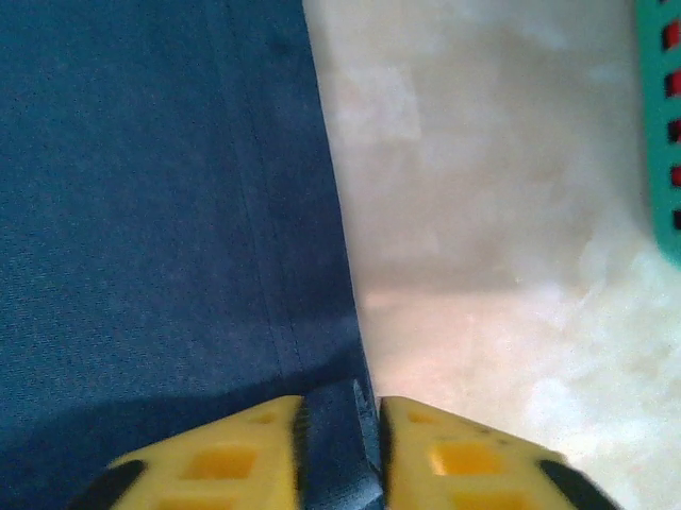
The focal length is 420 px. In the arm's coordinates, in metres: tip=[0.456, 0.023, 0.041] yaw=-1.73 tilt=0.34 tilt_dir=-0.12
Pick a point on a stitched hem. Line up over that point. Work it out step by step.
Stitched hem: pixel (320, 320)
Where the gripper would land: (343, 370)
Offset right in the picture ≈ -0.007 m
Offset up in the picture ≈ 0.014 m
Picture right, in the arm's axes = (cos(yaw), sin(yaw)) = (cos(-1.73), sin(-1.73)) = (-0.159, -0.987)
Picture up, in the arm's axes = (-sin(yaw), cos(yaw)) = (0.987, -0.159)
Move = offset right × picture right + offset up × picture up = -0.007 × (-0.159, -0.987) + 0.014 × (0.987, -0.159) = (0.015, 0.005) m
New position = tip + move = (0.456, 0.023) + (0.015, 0.005) = (0.471, 0.028) m
Distance to move = √(0.015² + 0.005²) = 0.016 m
Already lined up (within 0.02 m)? 0.016 < 0.02, so yes
